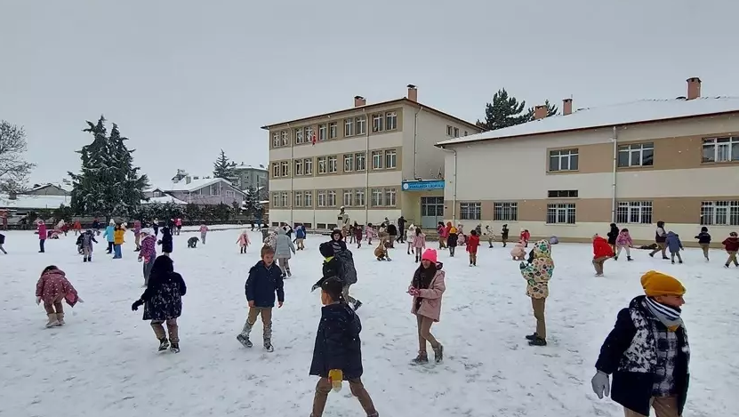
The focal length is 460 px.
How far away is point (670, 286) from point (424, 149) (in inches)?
1470

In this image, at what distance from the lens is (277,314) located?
9.81 meters

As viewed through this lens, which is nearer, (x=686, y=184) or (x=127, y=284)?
(x=127, y=284)

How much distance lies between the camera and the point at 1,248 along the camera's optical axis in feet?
75.5

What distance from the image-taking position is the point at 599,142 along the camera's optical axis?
3013cm

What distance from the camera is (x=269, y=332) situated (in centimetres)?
722

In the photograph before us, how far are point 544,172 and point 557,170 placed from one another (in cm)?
80

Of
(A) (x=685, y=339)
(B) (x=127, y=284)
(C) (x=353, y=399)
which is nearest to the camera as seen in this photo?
(A) (x=685, y=339)

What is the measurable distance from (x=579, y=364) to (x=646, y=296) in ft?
11.8

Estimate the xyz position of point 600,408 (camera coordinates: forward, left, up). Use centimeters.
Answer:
(551, -275, -239)

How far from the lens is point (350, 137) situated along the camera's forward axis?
42.6 m

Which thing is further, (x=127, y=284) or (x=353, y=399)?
(x=127, y=284)

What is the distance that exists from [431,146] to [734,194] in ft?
70.6

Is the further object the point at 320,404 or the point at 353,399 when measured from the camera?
the point at 353,399

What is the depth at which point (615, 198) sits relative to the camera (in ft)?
96.7

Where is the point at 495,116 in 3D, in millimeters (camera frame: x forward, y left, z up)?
(53902, -14532, 10593)

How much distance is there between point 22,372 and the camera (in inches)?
248

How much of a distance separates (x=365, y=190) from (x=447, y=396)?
3577 centimetres

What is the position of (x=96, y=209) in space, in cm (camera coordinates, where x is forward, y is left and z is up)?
(4597, 2822, -9)

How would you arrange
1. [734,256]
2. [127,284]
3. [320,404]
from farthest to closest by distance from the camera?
[734,256]
[127,284]
[320,404]

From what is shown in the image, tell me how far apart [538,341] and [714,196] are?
83.5 feet

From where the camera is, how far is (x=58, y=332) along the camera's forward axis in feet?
27.2

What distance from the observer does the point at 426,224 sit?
39273 mm
